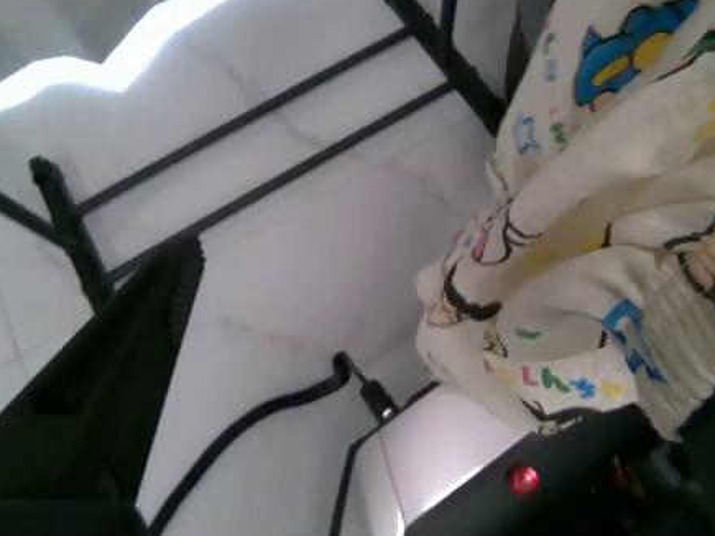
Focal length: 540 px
[request] How much farther from the camera is pixel (373, 64) than pixel (64, 237), in centimeters?
[reply] Pixel (373, 64) is 15.0 cm farther back.
[request] How much farther from the camera is pixel (165, 25) than pixel (183, 500), in centimeters?
[reply] Pixel (165, 25) is 24.2 cm farther back.
[request] Tell me the distance from the viewpoint to pixel (224, 97). Use centimeters.
[reply] I'd estimate 96.2 cm.
[request] how far apart pixel (64, 237) and pixel (36, 106)
Use centimeters.
[reply] 31.8 cm
[request] Distance of pixel (260, 268) relative to pixel (224, 97), in centimeters?
[reply] Close to 33.5 cm.
[request] Where along the depth axis is pixel (260, 268), counting from the camera, in centimeters?
[reply] Roughly 85.9 cm from the viewpoint.
[request] how far away is pixel (373, 64) from pixel (165, 25)
Use centimeters.
[reply] Roughly 40.0 cm in a straight line.
